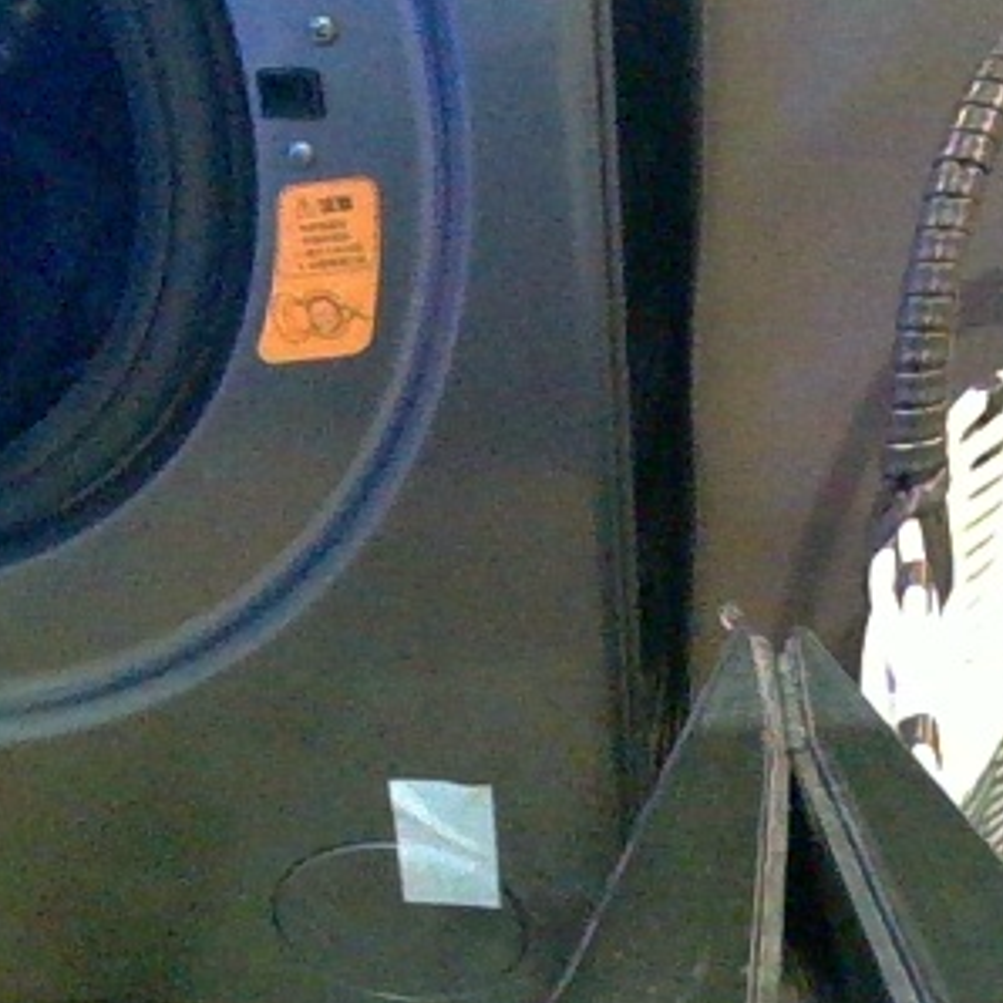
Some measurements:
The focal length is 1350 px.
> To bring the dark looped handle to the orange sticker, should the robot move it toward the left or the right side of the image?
left
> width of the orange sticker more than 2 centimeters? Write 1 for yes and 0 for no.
1
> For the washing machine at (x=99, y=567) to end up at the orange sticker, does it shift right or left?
right
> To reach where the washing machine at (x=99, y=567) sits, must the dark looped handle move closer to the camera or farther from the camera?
farther
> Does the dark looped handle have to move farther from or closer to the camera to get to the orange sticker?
farther
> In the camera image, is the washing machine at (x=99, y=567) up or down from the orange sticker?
down
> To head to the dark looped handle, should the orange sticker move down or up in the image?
down
